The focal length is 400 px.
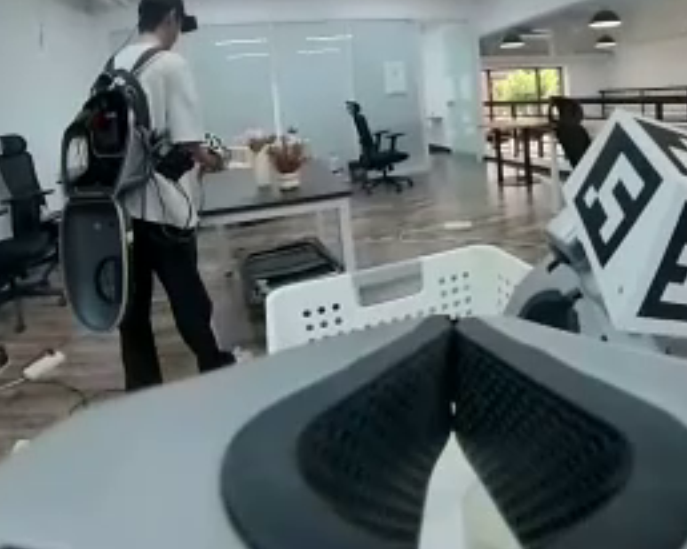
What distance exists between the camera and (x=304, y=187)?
81.63 inches

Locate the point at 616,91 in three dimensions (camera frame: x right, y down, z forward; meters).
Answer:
(3.512, -2.185, 4.017)

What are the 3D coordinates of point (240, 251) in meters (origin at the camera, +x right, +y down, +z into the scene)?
(-0.792, -0.155, 3.250)

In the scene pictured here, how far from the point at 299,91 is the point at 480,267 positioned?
16.815 feet

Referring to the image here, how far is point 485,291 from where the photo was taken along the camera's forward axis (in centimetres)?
45.2

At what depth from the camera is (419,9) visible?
4645 millimetres

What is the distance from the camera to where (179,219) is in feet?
5.08

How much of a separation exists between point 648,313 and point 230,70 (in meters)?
5.53

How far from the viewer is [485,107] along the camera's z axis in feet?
15.64

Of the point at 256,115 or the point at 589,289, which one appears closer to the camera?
the point at 589,289

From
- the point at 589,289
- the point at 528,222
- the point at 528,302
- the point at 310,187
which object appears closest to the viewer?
the point at 589,289

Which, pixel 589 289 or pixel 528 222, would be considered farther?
pixel 528 222

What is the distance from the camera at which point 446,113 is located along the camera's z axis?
16.978 feet

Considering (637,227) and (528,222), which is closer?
(637,227)

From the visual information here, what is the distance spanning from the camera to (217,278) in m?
3.08

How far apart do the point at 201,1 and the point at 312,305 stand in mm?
5512

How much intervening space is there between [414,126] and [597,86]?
2633 millimetres

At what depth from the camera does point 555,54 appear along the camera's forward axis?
166.13 inches

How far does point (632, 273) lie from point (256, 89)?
17.867 ft

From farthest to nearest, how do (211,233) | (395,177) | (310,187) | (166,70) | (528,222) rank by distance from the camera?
(395,177), (211,233), (528,222), (310,187), (166,70)

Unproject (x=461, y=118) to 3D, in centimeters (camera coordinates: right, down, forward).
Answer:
(157.0, -206.6, 499.5)

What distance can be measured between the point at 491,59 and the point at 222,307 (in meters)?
4.26

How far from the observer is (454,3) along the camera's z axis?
4629 mm
